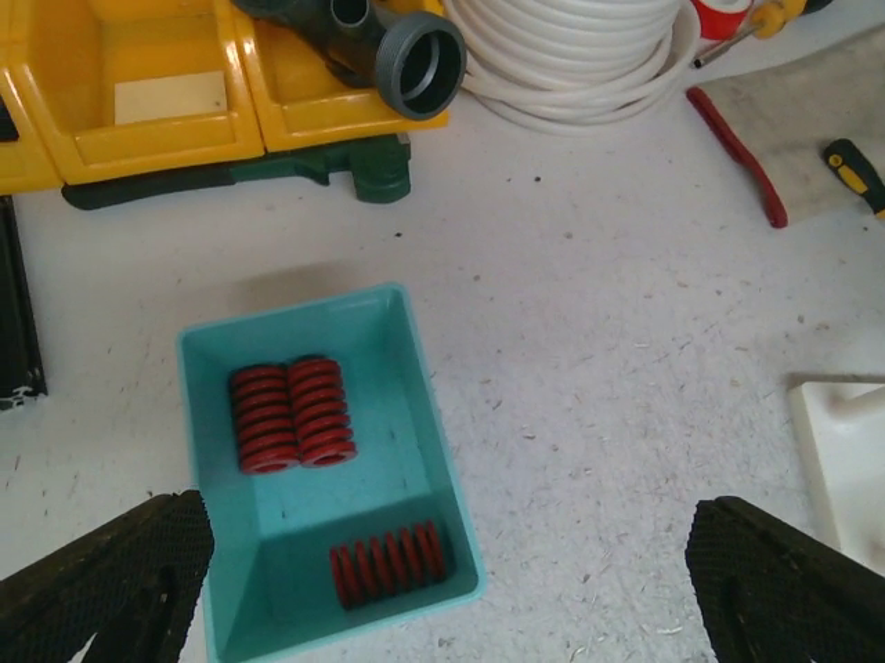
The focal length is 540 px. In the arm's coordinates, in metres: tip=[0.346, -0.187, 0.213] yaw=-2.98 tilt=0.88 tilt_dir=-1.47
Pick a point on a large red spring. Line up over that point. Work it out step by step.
Large red spring: pixel (404, 562)
Where the gripper would land: (432, 563)
Error right in the image ≈ -0.014 m
Error up in the image ≈ 0.000 m
Image right, in the arm's axes = (cos(yaw), sin(yaw)) = (cos(-2.98), sin(-2.98)) = (-0.987, -0.161)
Image up, in the arm's axes = (-sin(yaw), cos(yaw)) = (0.161, -0.987)
Move = error right * image right + error up * image up = -0.014 * (-0.987, -0.161) + 0.000 * (0.161, -0.987) = (0.014, 0.002) m
New position = tip + move = (0.346, -0.187) + (0.014, 0.002) = (0.360, -0.185) m
Length of the move = sqrt(0.014^2 + 0.002^2) = 0.014 m
Lined up already (within 0.02 m)? 0.014 < 0.02, so yes
